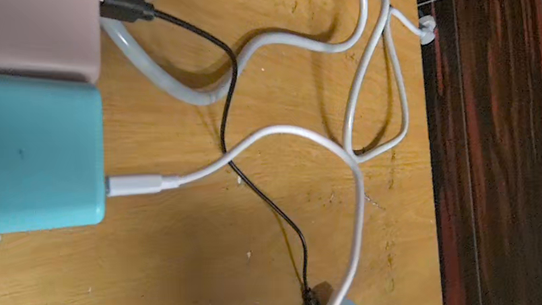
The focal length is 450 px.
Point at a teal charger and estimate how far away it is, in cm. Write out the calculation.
Pixel: (9, 135)
Edges: (9, 75), (10, 231)
Size in the image = √((10 − 9)² + (231 − 75)²) = 156 px
Physical size ≈ 4.0 cm
Depth = focal length × physical size / size in the image = 450 × 4.0 / 156 = 11.5 cm
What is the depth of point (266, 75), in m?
0.310
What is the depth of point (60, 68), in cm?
13.6
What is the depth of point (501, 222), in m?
0.560
